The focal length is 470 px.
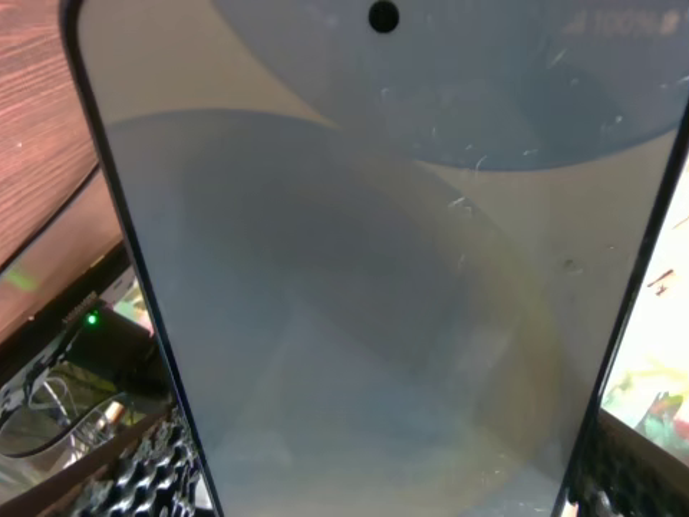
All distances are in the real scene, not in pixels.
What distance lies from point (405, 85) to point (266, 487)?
0.078 metres

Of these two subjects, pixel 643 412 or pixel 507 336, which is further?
pixel 643 412

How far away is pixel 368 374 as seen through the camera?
7.5cm

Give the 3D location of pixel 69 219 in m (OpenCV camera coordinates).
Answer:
(-0.218, -0.031, 0.393)

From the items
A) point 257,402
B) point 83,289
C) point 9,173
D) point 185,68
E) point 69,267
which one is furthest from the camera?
point 83,289

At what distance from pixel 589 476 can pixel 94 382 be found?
475 millimetres

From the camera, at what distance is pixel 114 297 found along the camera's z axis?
1.668 ft

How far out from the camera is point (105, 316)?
47.5 centimetres

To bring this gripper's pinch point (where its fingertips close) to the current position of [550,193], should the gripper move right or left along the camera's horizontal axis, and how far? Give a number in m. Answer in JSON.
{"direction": "right", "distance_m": 0.018}

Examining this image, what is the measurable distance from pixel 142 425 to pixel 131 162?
0.144 feet

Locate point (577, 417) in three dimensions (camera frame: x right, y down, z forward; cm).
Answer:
(3.9, 2.6, 7.4)

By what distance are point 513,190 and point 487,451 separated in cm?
4.8

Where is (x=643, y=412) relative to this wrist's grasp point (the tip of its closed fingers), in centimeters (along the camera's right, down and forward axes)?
(76.8, 36.8, 103.8)

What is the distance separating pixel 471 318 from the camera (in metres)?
0.067

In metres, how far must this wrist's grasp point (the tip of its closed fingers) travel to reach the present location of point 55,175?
0.328

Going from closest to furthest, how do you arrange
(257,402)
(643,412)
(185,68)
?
(185,68)
(257,402)
(643,412)

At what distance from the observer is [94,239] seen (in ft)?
1.520

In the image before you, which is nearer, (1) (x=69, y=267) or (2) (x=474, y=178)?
(2) (x=474, y=178)

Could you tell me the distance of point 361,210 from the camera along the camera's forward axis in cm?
6.2

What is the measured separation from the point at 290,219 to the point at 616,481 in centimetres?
6.7

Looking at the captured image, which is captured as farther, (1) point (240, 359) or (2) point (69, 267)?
(2) point (69, 267)

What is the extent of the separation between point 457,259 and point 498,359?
1.9 centimetres

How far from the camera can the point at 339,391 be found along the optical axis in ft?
0.253

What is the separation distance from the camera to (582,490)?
8.4 centimetres

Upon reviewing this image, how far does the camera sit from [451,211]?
0.061 meters

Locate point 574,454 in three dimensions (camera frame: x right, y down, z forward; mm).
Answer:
(40, 34, 78)

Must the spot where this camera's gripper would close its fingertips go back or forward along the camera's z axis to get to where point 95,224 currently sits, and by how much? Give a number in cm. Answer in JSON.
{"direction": "forward", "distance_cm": 35.1}
